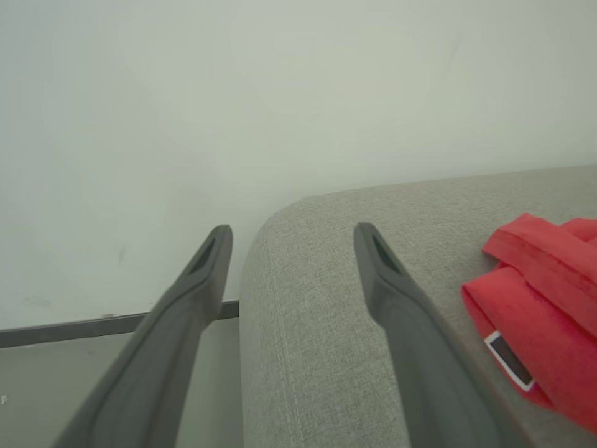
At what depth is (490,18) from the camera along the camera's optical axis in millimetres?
367

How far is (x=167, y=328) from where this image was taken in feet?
0.220

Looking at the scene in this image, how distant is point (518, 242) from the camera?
0.169m

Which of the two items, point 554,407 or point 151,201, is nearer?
point 554,407

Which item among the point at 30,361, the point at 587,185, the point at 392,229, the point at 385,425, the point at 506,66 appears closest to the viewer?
the point at 385,425

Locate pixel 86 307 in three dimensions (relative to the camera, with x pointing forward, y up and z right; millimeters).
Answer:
(525, -152, -383)

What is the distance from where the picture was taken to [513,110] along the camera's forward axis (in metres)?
0.449

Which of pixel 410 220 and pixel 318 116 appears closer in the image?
pixel 410 220

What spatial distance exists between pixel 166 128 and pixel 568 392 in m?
0.412

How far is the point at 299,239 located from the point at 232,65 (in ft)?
0.722

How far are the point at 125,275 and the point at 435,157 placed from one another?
53.5 centimetres

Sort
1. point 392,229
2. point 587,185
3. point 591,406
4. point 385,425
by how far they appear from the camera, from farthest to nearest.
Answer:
point 587,185 → point 392,229 → point 385,425 → point 591,406

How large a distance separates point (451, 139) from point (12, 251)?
684 mm

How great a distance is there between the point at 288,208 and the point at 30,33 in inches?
12.83

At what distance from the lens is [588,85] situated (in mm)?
438

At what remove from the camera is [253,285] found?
0.289 meters

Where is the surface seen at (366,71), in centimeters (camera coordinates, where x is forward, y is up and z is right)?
(38.1, 18.7, 8.4)

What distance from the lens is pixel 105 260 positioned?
47.2 centimetres

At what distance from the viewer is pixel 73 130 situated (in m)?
0.349

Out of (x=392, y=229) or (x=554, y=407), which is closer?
(x=554, y=407)

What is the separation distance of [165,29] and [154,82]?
0.187 ft

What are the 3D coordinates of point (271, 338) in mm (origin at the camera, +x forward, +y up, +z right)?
(223, -85, -19)

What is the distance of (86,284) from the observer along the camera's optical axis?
0.494m
